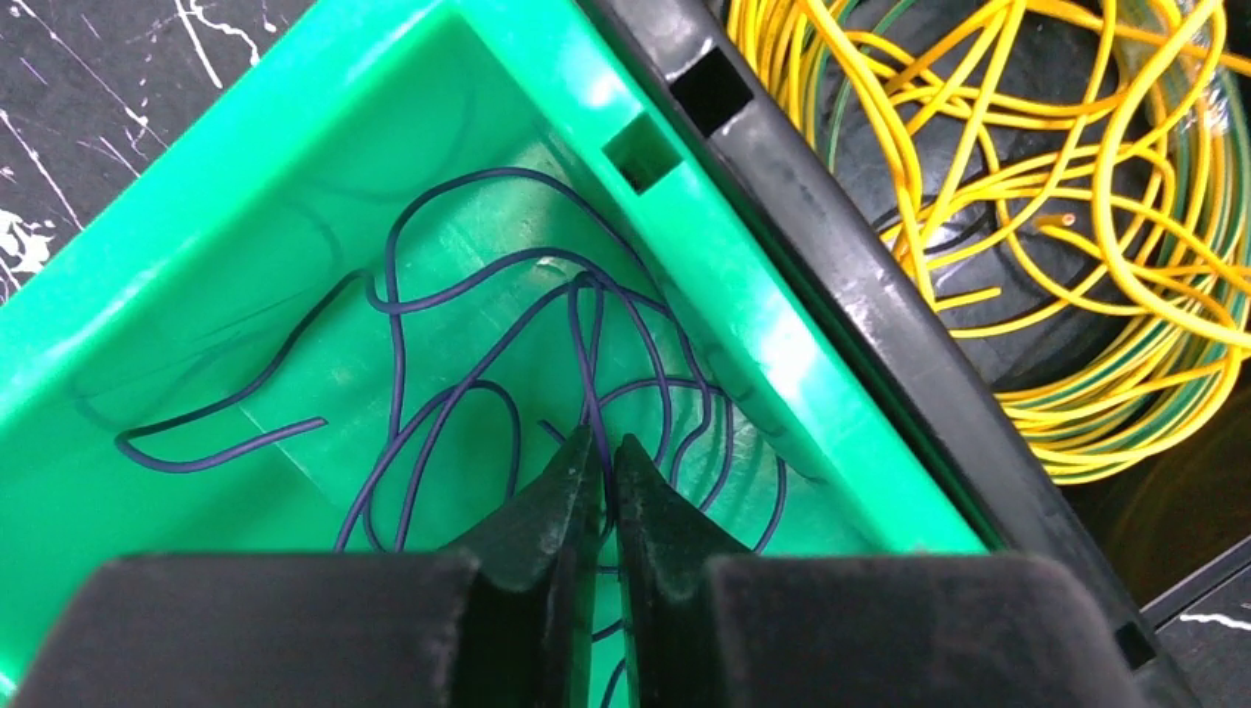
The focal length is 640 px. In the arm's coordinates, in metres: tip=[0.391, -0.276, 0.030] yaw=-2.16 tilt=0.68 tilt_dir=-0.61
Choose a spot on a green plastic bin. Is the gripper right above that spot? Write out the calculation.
Green plastic bin: pixel (410, 92)
Spot straight below the gripper: (603, 429)
Offset right in the picture ≈ -0.023 m
Offset up in the picture ≈ 0.063 m
Picture right, in the arm's axes = (cos(yaw), sin(yaw)) = (cos(-2.16), sin(-2.16)) = (-0.556, -0.831)
Picture up, in the arm's axes = (-sin(yaw), cos(yaw)) = (0.831, -0.556)
Move = offset right * picture right + offset up * picture up = -0.023 * (-0.556, -0.831) + 0.063 * (0.831, -0.556) = (0.065, -0.016) m
New position = tip + move = (0.391, -0.276) + (0.065, -0.016) = (0.456, -0.292) m
Length of the move = sqrt(0.065^2 + (-0.016)^2) = 0.067 m
Lined up (within 0.02 m)? 0.067 >= 0.02, so no
